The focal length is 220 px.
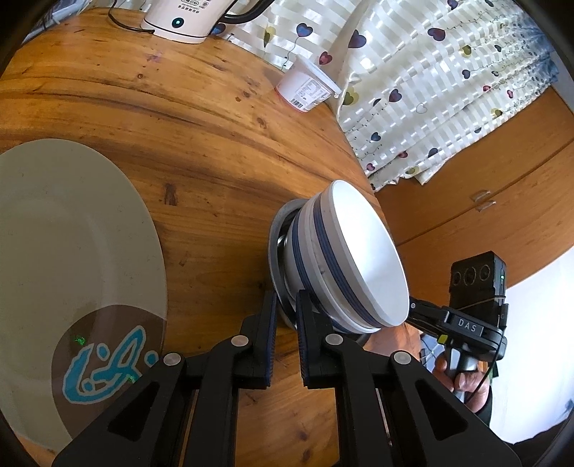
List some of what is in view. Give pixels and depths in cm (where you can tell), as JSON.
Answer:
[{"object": "small plate", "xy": [278, 248], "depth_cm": 13.7}, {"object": "stacked bowls", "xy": [353, 259], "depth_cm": 10.4}, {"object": "large plate", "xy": [72, 259]}]

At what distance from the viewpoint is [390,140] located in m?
0.840

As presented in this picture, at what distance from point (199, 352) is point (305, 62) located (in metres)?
0.441

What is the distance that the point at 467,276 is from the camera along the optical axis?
198 millimetres

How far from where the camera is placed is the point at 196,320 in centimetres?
12.1

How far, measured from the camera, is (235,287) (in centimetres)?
15.1

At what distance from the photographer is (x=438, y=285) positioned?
830 mm

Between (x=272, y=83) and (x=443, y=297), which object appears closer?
(x=272, y=83)

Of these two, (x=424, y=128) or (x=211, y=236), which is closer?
(x=211, y=236)

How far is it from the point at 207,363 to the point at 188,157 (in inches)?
6.31

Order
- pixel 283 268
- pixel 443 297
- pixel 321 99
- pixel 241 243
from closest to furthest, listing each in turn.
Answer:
pixel 283 268
pixel 241 243
pixel 321 99
pixel 443 297

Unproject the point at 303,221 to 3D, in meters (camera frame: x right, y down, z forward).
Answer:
(0.011, -0.012, 0.130)

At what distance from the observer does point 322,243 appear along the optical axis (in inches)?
4.58

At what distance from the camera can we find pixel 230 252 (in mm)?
160

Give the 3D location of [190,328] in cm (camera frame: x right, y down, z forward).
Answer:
(-5.7, 5.3, 11.7)

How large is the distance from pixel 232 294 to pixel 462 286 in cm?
26.1

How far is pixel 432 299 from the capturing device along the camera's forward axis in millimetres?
847

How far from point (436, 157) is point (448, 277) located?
55.5cm
